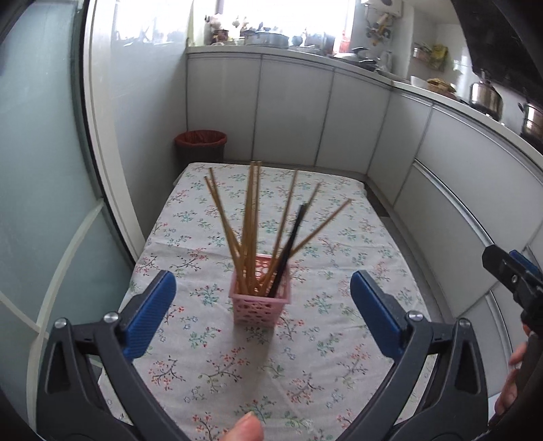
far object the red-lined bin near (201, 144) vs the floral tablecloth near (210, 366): red-lined bin
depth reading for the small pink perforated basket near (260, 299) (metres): 0.237
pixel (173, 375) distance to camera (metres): 0.211
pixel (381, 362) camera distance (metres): 0.240
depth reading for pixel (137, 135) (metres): 0.559
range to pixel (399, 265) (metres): 0.412
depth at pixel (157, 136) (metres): 0.724
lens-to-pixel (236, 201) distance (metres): 0.538
